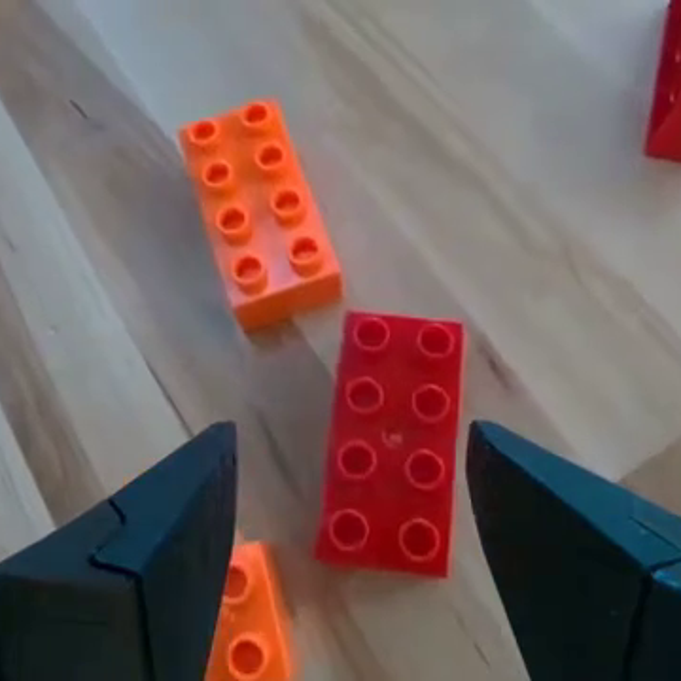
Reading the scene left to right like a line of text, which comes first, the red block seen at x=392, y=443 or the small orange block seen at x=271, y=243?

the small orange block

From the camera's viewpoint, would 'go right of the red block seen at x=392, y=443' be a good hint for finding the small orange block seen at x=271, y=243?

no

